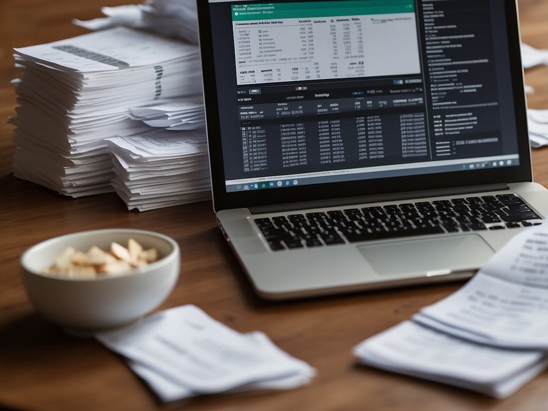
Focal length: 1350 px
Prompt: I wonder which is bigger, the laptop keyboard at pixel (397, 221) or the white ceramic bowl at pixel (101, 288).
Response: The laptop keyboard.

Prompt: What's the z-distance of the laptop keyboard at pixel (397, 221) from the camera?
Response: 1.31 m.

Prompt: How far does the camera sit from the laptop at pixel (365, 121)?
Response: 1.38 m.

